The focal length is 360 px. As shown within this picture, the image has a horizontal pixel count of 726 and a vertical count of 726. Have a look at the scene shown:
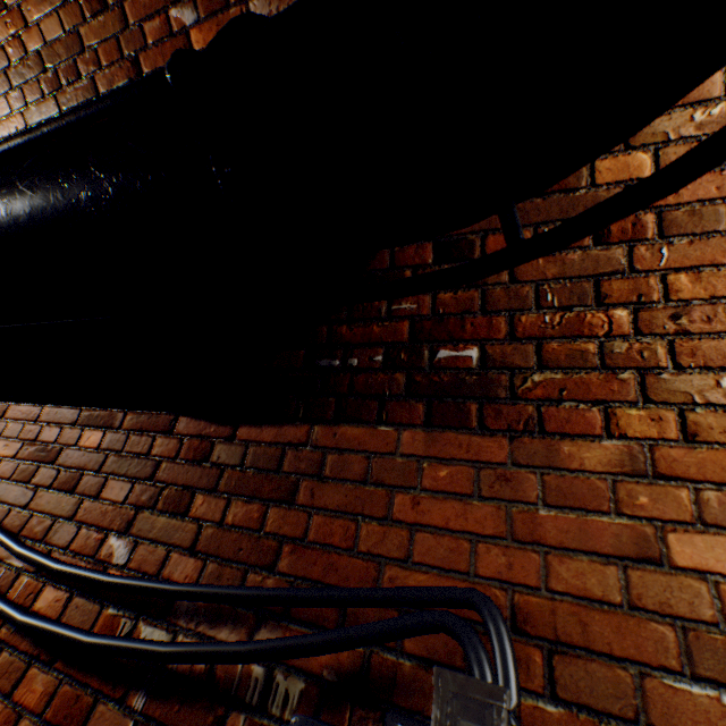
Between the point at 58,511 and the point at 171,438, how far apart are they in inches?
21.4

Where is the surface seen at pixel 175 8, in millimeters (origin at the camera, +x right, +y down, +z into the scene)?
(-794, -1499, 1535)

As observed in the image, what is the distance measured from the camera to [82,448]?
161cm

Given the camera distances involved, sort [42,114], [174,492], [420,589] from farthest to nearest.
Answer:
[42,114], [174,492], [420,589]

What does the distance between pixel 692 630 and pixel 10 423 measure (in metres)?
2.76

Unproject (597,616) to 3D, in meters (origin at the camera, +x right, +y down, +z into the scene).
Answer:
(0.50, 0.54, 0.77)

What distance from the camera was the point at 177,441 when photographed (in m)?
1.43

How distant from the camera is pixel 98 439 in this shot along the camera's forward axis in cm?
160

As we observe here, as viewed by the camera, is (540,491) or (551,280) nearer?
(540,491)

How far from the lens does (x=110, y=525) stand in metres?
1.33

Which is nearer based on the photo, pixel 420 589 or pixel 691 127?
pixel 420 589

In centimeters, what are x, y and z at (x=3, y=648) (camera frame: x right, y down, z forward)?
(-115, 91, 116)

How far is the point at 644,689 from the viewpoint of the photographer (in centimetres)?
69

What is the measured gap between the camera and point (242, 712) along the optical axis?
867mm

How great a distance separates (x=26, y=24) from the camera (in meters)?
1.80

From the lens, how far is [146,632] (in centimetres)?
105

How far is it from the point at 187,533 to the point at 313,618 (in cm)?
54

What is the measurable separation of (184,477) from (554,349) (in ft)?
4.36

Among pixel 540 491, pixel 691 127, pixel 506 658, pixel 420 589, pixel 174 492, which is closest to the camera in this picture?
pixel 506 658

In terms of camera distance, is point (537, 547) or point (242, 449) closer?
point (537, 547)

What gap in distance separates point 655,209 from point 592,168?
0.21 m

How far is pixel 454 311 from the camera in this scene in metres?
1.19

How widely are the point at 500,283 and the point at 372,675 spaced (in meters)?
1.10
